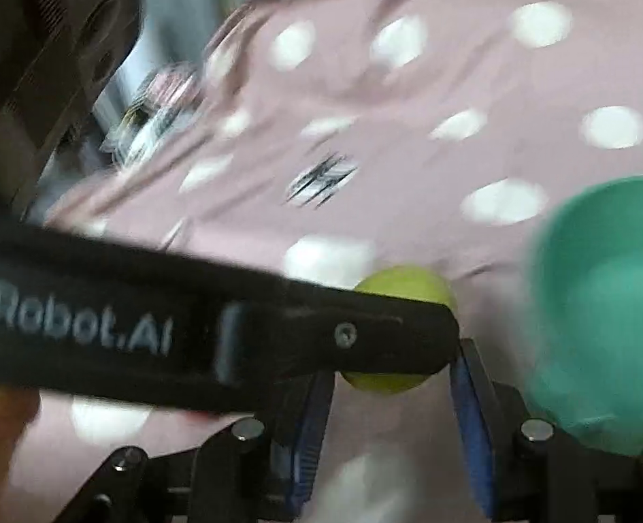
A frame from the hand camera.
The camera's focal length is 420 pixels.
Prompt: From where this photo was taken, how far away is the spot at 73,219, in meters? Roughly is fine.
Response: It's roughly 0.52m from the lens.

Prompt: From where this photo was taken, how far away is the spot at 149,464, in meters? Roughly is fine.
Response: It's roughly 0.08m from the lens.

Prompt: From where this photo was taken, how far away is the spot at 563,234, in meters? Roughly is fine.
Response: It's roughly 0.21m from the lens.

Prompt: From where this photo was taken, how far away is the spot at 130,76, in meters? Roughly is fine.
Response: It's roughly 1.13m from the lens.

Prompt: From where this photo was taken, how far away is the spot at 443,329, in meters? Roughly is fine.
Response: It's roughly 0.10m from the lens.

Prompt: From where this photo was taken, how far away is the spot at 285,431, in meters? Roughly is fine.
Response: It's roughly 0.08m from the lens.

